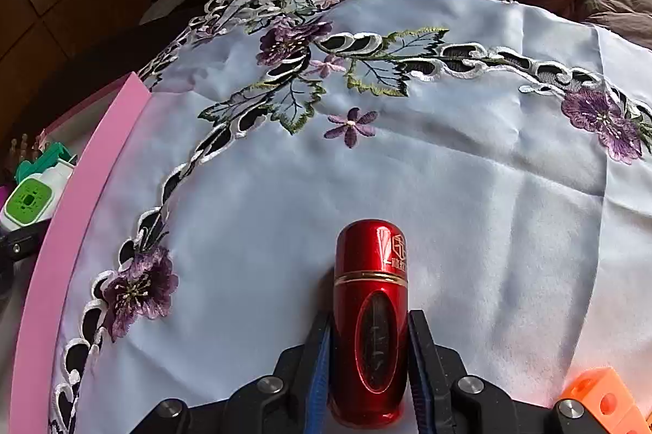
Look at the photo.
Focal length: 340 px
Teleop here, how wide is the red metal cylinder so I can set the jaws, in m? No need to be exact.
Answer: about 0.02 m
What's the z-distance of the red metal cylinder from the camera, in m? No need to be exact.
Answer: about 0.10 m
How far away from the viewer does the orange box at (x=598, y=390) sit, in m? No need to be exact.
Answer: about 0.08 m
